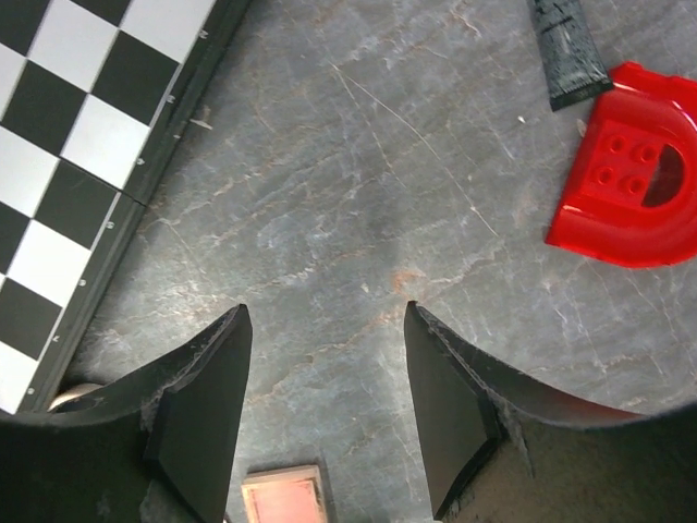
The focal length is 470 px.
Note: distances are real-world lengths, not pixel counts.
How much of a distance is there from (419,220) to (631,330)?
0.134 meters

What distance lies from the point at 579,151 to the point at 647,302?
9.2cm

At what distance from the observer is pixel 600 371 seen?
0.886ft

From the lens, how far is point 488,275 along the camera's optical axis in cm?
26.4

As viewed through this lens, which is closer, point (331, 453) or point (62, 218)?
point (62, 218)

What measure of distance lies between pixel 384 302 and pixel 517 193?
93mm

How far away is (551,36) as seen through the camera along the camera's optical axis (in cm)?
24.0

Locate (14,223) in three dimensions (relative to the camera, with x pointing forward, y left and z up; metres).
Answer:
(0.241, 0.177, 0.020)

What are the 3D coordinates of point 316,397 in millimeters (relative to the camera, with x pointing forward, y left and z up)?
(273, 19, -79)

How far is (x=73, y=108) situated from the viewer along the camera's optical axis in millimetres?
234

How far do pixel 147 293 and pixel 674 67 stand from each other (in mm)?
310

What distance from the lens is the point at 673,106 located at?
0.775ft

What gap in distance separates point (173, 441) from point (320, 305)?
0.191 meters

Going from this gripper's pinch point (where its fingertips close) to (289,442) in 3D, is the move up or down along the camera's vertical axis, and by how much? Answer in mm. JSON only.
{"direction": "down", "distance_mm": 90}

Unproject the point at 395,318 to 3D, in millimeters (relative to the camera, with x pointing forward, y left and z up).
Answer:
(267, -27, -32)

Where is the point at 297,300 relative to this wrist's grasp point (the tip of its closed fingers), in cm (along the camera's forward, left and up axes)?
(11.7, 2.2, -0.5)

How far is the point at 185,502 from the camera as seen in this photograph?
0.082 m

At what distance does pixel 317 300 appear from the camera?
26.6 cm

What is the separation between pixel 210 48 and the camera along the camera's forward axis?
0.754 ft

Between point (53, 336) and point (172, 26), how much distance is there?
17.4 centimetres

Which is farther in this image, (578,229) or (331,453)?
(331,453)

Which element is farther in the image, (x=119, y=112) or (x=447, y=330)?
(x=119, y=112)

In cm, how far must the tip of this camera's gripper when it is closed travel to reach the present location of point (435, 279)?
12.7

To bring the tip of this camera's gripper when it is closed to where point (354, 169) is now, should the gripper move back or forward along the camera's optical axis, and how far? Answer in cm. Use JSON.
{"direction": "forward", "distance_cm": 10.8}

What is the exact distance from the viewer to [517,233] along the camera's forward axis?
26.1 centimetres
